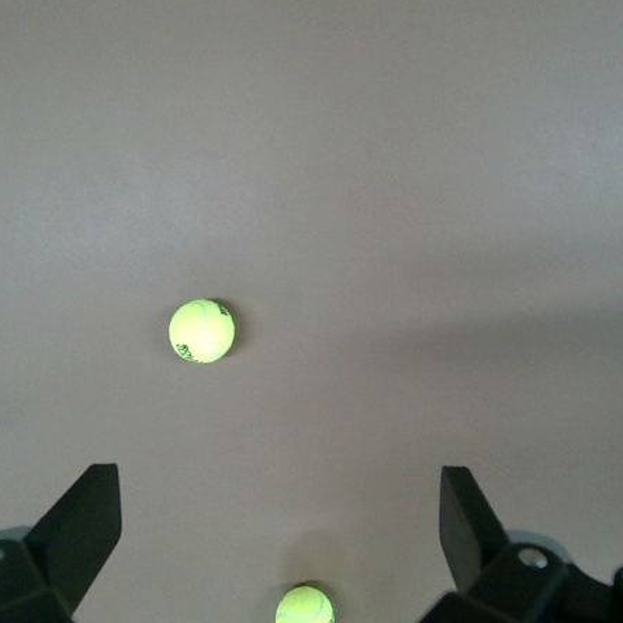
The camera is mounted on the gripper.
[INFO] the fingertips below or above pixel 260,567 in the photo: Above.
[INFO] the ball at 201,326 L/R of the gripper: Left.
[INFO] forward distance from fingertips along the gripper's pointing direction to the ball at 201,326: 0.411 meters.
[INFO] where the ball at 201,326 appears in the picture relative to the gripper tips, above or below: Above.
